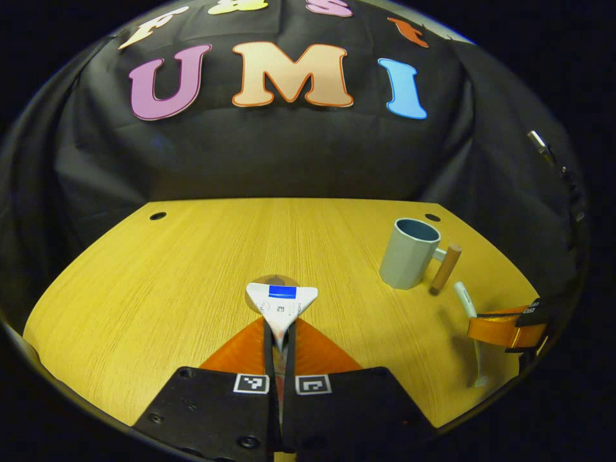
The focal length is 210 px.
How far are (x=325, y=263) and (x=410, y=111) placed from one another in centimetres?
60.6

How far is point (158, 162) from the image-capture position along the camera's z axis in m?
0.480

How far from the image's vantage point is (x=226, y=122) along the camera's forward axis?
46.3 cm

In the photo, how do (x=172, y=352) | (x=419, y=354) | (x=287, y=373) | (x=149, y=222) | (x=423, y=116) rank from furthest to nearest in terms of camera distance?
(x=423, y=116) → (x=149, y=222) → (x=419, y=354) → (x=172, y=352) → (x=287, y=373)

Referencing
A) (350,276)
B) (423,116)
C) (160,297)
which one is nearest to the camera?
(160,297)

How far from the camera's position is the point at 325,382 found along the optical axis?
0.206ft

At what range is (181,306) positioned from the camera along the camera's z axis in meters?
0.224

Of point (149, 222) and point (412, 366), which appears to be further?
point (149, 222)

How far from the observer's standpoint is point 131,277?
0.248 metres

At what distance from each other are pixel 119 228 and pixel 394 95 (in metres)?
0.931

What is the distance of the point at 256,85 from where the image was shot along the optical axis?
1.356ft

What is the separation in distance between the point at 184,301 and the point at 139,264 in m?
0.158

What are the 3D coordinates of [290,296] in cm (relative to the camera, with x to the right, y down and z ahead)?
(-1.2, 5.4, 14.1)

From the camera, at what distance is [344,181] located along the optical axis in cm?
60.5

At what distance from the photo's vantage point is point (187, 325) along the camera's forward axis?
0.652 feet

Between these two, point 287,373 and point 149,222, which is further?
point 149,222

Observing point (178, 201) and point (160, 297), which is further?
point (178, 201)

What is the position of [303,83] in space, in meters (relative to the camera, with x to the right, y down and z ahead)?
(0.003, -0.468, 0.432)

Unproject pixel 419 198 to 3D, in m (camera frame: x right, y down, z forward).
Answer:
(0.412, -0.134, 0.664)

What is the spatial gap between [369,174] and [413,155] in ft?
0.596

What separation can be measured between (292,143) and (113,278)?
0.568 m

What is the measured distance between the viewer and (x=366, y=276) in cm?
31.8

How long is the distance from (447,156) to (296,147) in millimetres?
555
